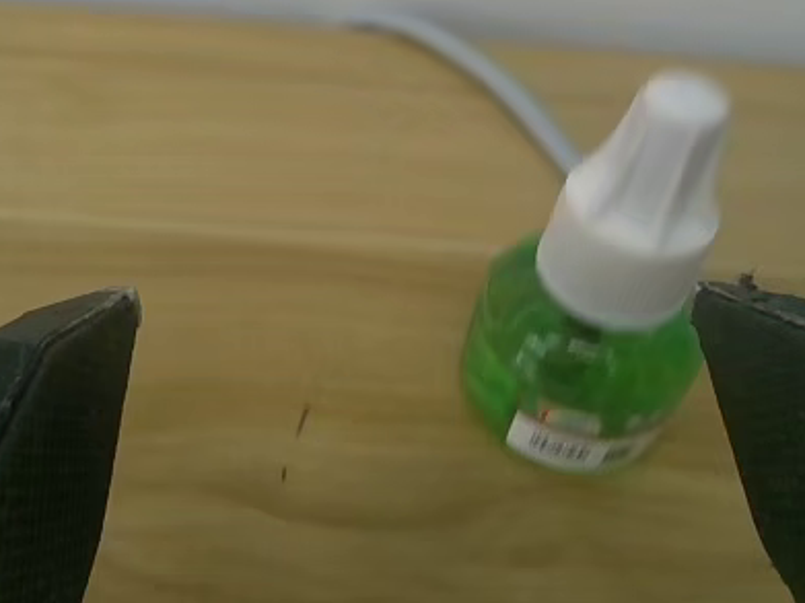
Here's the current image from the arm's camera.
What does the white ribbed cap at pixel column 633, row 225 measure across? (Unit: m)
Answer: The real width of the white ribbed cap at pixel column 633, row 225 is roughly 0.024 m.
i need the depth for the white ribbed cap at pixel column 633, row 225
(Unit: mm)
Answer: The depth of the white ribbed cap at pixel column 633, row 225 is 128 mm.
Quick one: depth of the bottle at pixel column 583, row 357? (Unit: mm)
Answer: The depth of the bottle at pixel column 583, row 357 is 142 mm.
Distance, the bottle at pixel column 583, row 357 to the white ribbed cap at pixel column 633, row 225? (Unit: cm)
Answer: The 3D distance between the bottle at pixel column 583, row 357 and the white ribbed cap at pixel column 633, row 225 comes to 2.7 cm.
